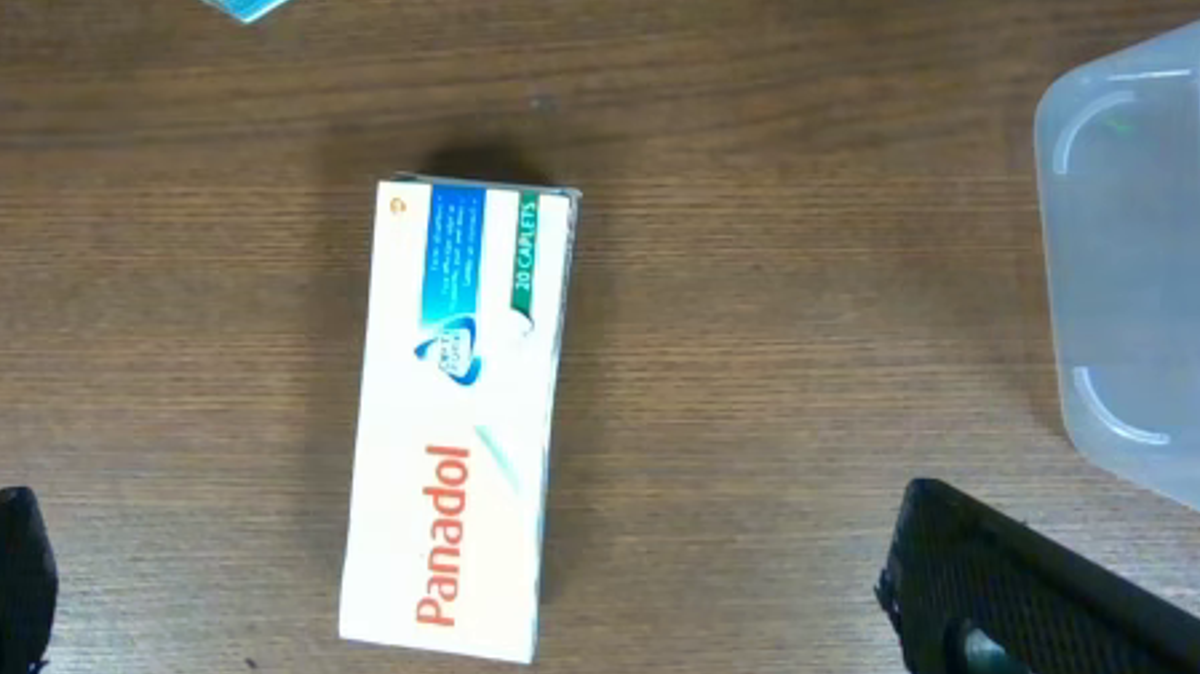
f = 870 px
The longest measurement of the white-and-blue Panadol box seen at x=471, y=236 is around 12.0 cm.
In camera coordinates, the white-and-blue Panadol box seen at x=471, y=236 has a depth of 22.3 cm.
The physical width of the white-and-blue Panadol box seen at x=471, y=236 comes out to 4.8 cm.
